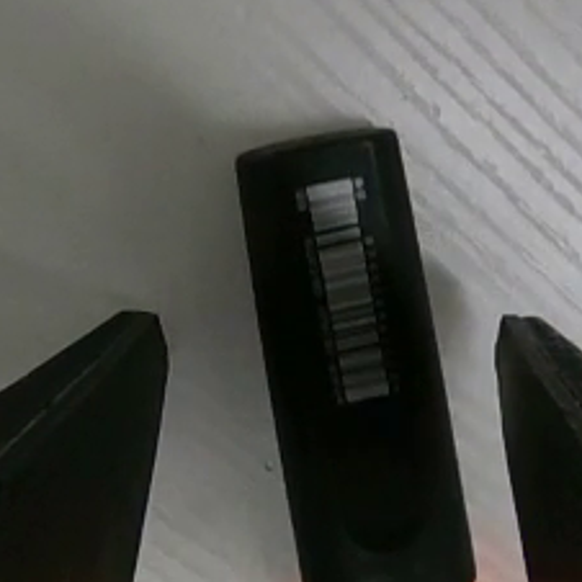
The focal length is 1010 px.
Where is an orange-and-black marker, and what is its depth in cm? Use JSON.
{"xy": [354, 377], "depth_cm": 14.3}
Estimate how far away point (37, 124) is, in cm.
14.1
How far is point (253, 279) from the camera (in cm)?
14.4
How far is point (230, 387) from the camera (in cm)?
15.5
